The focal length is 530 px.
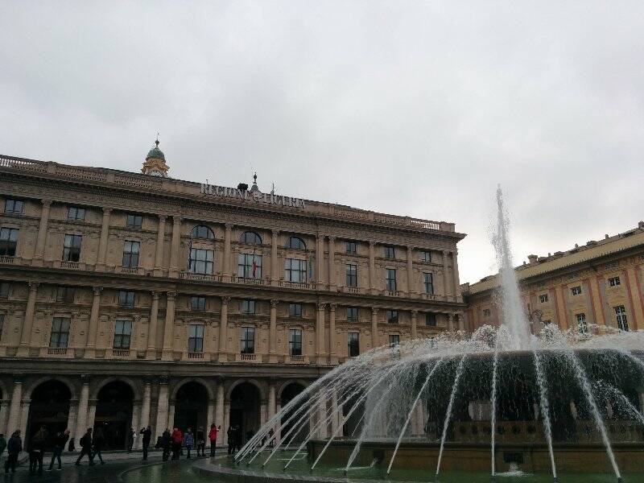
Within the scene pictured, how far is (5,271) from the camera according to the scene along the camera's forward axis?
33844 mm

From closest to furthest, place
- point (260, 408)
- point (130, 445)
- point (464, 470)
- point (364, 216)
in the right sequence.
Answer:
point (464, 470)
point (130, 445)
point (260, 408)
point (364, 216)

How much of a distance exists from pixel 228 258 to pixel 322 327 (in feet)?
29.4

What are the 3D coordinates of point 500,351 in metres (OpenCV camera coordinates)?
(4.84, 2.99, 14.46)

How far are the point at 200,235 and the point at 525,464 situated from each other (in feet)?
104

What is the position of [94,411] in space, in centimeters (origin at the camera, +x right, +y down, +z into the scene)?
(-1426, 1067, 3338)

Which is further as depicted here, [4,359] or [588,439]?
[4,359]

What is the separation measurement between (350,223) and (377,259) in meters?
3.93

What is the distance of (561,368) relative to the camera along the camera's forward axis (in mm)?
14062

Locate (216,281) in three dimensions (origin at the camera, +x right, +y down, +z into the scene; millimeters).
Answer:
(-7725, 2908, 38844)

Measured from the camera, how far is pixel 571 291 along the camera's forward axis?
46.6m

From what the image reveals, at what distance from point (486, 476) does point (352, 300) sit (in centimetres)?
3099

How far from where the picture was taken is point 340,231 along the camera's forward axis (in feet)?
146

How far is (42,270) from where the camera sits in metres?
34.5

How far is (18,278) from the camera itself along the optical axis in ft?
112

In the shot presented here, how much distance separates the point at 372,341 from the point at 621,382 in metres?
28.7

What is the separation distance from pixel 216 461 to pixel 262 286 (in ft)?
71.1

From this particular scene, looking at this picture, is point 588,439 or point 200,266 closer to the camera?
point 588,439

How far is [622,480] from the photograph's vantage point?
10508 mm

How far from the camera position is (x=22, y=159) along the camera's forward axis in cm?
3650

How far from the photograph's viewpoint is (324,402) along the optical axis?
125 feet

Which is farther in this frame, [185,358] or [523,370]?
[185,358]

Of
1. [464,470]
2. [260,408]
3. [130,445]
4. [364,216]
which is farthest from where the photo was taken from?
[364,216]
